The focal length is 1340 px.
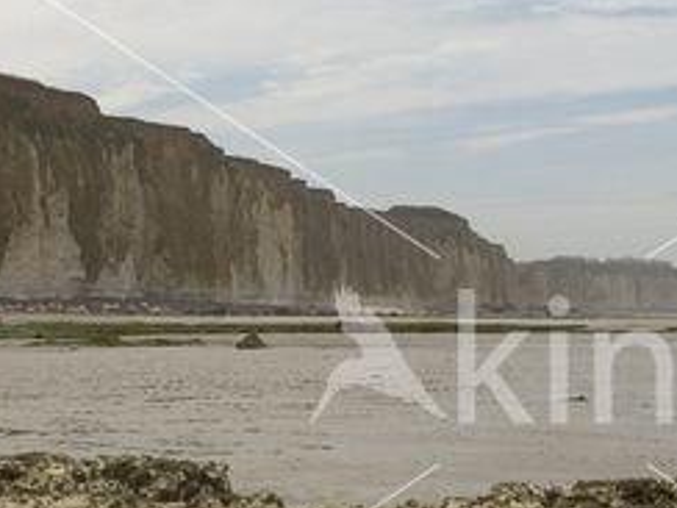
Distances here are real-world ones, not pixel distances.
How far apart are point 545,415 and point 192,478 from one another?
1647cm

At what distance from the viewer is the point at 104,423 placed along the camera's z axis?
982 inches

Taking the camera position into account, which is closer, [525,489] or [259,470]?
[525,489]

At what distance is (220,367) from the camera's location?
45577 millimetres

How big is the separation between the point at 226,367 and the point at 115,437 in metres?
23.5

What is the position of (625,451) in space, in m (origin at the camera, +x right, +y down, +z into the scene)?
(4.51, 3.11, 20.72)

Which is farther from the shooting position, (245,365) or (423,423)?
(245,365)

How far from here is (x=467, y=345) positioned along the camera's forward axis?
6945 centimetres

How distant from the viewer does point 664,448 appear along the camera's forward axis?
21.1 m

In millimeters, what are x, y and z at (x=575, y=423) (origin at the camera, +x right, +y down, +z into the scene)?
(4617, 3311, 25857)

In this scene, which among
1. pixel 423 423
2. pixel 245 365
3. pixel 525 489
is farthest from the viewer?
pixel 245 365

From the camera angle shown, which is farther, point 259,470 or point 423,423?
point 423,423

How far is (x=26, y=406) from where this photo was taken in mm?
28691

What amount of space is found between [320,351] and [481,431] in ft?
123

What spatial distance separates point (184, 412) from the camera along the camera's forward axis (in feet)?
91.0

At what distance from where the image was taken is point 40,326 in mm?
79678

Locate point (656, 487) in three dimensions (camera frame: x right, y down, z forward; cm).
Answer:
(272, 200, 1123)

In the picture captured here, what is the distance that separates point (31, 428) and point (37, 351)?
32414 mm

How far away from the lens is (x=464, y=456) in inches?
801

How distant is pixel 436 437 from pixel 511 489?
1219cm

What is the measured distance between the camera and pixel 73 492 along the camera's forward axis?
12.4 metres

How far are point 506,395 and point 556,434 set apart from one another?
11.1 m

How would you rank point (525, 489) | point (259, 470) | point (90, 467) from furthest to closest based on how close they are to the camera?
point (259, 470)
point (90, 467)
point (525, 489)
